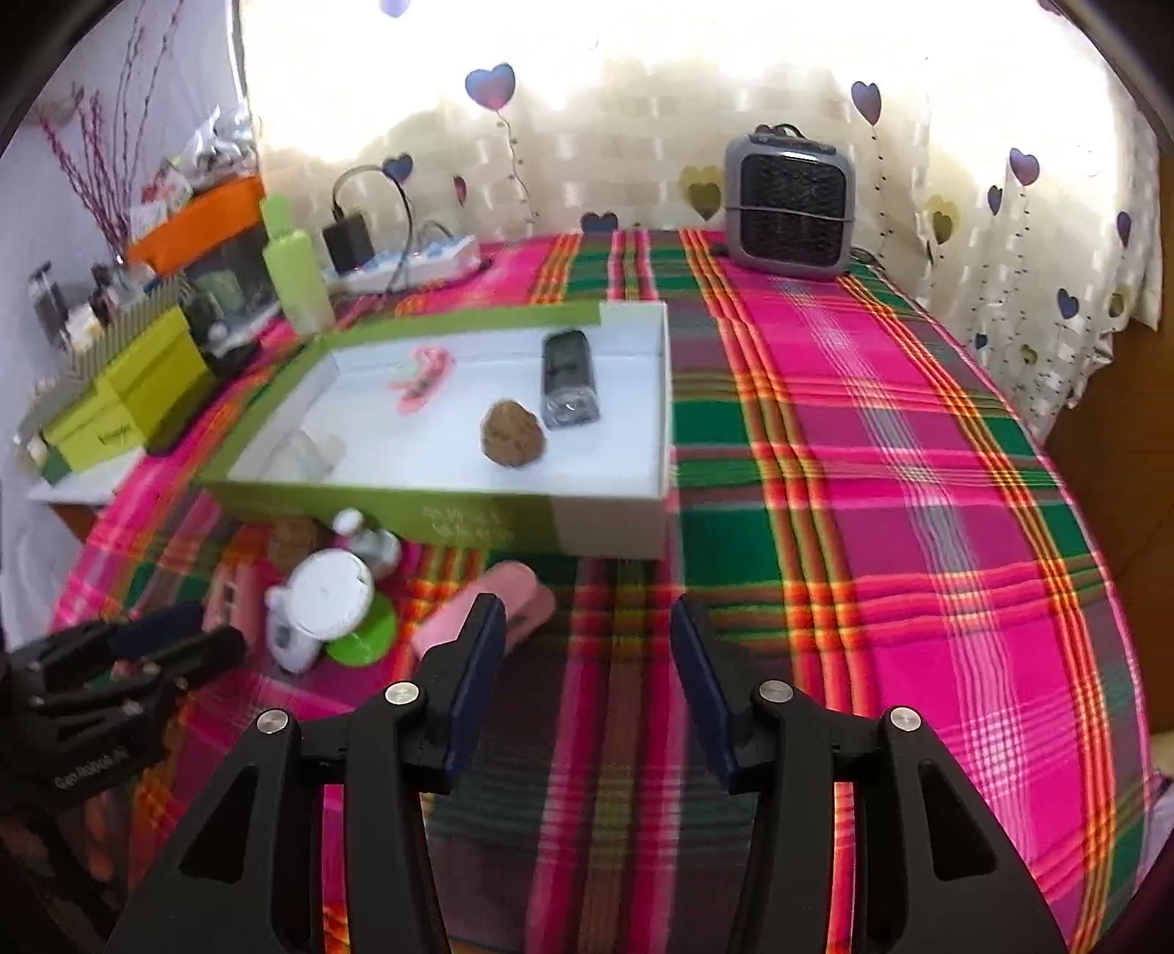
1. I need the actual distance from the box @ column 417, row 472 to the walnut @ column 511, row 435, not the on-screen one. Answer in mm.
~58 mm.
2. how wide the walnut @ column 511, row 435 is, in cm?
~2.9 cm.
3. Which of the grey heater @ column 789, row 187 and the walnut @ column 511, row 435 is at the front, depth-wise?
The walnut.
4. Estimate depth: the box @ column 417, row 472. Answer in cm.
~21.3 cm.
